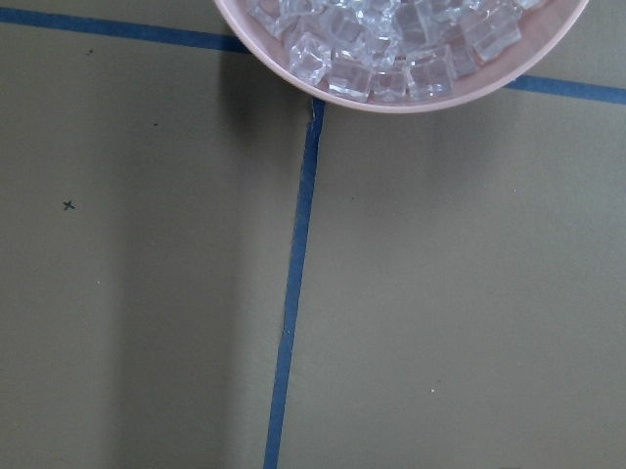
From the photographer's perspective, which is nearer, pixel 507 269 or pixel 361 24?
pixel 361 24

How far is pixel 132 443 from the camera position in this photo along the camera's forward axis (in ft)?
1.15

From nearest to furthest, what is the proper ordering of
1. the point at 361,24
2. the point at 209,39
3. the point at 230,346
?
the point at 361,24, the point at 209,39, the point at 230,346

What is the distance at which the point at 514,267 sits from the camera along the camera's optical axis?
333mm

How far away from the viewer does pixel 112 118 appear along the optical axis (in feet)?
1.06

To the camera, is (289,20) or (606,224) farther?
(606,224)

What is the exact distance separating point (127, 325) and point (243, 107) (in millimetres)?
184

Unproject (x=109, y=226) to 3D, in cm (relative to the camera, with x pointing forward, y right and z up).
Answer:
(33.3, -15.1, 0.5)

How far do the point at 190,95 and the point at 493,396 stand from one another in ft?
1.04

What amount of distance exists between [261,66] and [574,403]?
0.34 m

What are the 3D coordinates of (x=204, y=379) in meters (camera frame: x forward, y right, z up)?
(0.345, -0.083, -0.112)

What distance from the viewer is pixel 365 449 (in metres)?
0.35

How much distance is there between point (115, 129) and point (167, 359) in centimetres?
17.4

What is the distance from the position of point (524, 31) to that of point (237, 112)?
0.19 meters

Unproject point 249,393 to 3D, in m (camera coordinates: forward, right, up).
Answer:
(0.346, -0.049, -0.123)

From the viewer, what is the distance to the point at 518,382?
13.49 inches

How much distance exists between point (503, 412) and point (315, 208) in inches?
8.36

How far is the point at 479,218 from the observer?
32.9 centimetres

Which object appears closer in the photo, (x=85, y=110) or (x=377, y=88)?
(x=377, y=88)

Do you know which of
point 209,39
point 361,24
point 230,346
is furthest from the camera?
point 230,346

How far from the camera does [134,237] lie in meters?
0.33

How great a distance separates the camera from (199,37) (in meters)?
0.32

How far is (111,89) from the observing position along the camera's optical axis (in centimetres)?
32.1
